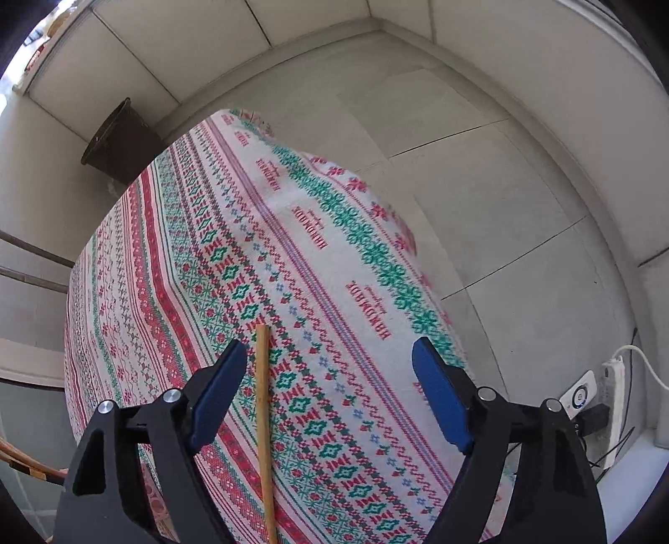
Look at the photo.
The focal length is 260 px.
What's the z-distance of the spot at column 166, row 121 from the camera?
721 mm
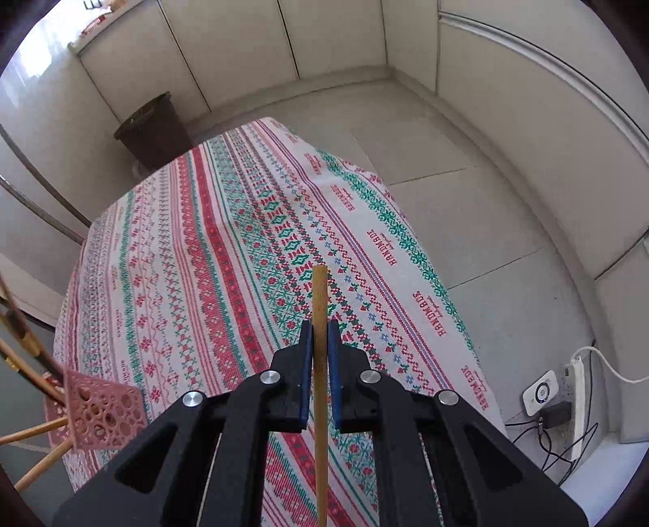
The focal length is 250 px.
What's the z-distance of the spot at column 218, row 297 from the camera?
221 mm
